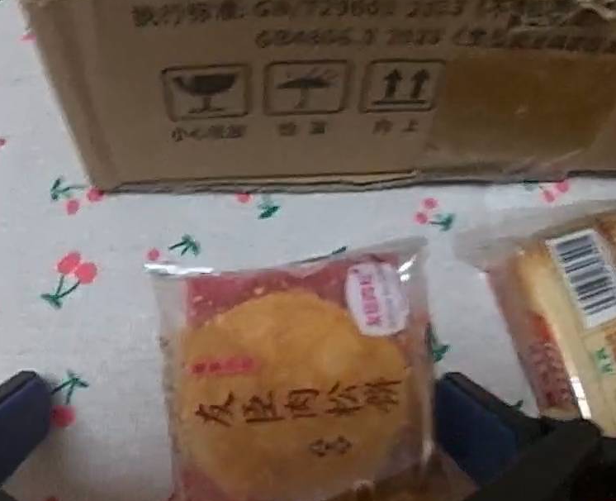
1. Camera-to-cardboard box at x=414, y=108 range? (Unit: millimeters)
about 154 mm
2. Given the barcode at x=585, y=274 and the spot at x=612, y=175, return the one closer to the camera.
the barcode at x=585, y=274
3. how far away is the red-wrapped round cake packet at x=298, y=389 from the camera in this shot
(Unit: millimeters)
about 132 mm
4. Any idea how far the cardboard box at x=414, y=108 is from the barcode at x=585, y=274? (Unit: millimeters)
about 65 mm
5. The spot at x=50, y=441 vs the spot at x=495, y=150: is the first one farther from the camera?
no
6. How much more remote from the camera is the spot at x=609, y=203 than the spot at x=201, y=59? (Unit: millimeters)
about 54 mm
